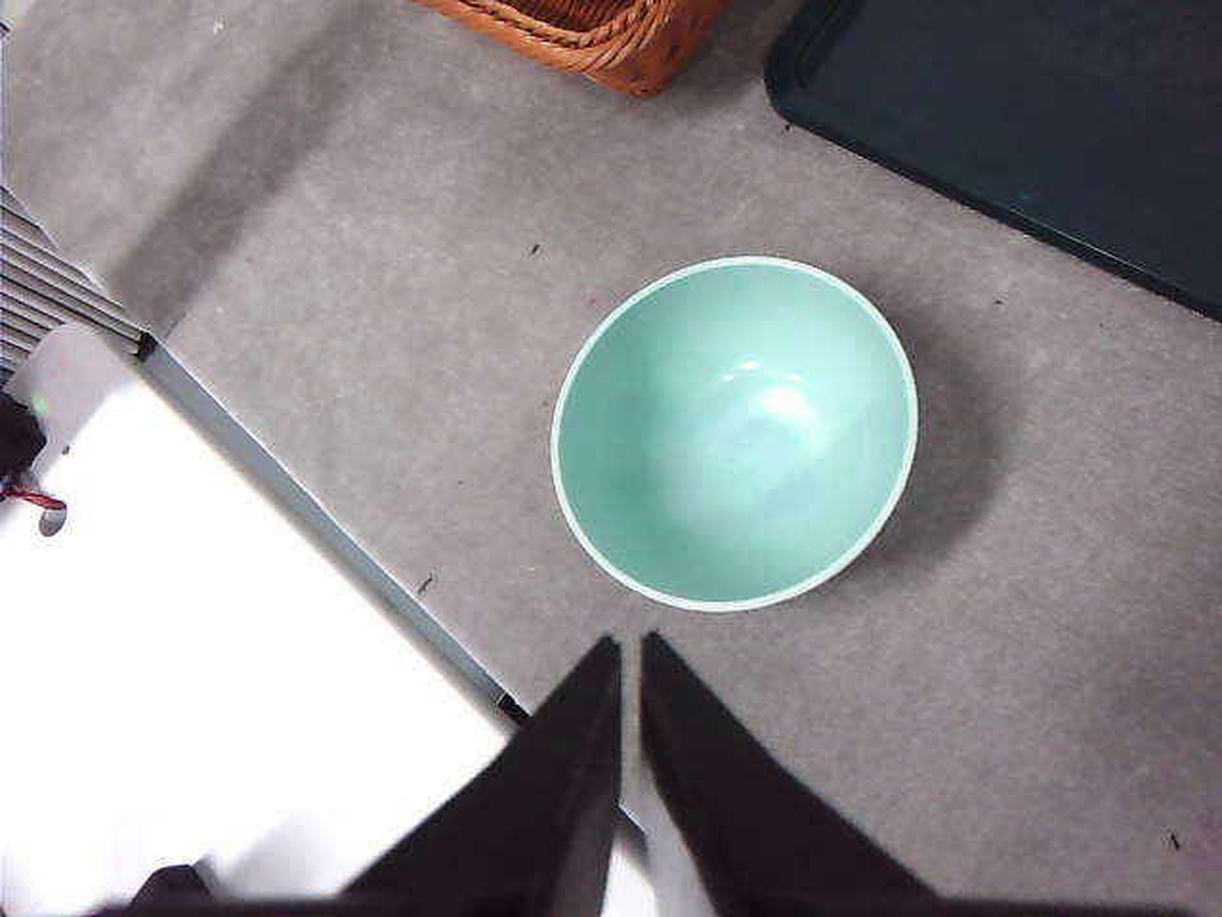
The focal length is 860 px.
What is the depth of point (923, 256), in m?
0.329
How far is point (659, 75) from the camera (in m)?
0.381
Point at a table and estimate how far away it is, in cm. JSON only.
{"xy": [384, 251], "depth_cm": 42.6}
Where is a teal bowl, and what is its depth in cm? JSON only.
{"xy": [736, 432], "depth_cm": 32.9}
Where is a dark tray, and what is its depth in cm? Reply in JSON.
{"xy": [1032, 115], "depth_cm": 32.6}
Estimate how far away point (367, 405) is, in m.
0.402
